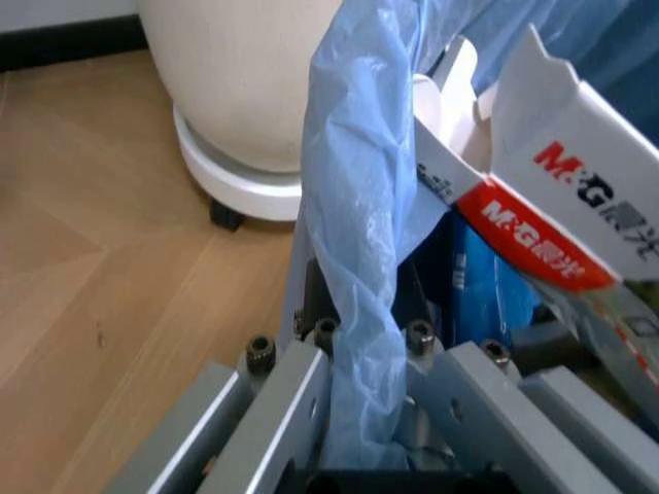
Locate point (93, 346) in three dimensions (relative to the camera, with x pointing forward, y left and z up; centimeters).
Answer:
(49.5, 35.0, -10.9)

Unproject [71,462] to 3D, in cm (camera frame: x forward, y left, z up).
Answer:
(42.9, 33.1, -20.8)

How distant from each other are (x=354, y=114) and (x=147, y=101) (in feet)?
2.569

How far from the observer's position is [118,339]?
50.2 centimetres

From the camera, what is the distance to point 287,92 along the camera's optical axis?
389mm

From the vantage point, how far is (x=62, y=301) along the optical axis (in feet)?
1.714

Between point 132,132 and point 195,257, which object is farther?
point 132,132

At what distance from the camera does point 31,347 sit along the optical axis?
1.601 ft

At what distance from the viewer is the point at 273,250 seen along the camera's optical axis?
591 millimetres

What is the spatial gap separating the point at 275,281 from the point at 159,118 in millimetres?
399

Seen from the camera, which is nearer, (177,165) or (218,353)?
(218,353)

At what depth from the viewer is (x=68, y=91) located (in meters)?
0.728

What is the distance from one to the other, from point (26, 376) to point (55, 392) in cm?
4.9

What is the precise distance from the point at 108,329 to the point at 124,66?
51.7 cm

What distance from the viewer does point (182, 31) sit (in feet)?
1.214

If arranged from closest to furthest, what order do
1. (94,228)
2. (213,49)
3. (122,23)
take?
1. (213,49)
2. (94,228)
3. (122,23)

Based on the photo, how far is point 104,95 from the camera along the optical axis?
28.83 inches

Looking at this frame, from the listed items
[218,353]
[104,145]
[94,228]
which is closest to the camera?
[218,353]

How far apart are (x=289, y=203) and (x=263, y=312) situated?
14.0 cm

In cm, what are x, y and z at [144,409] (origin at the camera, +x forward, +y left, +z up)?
(46.4, 25.5, -16.8)

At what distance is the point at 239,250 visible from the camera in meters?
0.586

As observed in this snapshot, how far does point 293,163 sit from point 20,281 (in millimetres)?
467
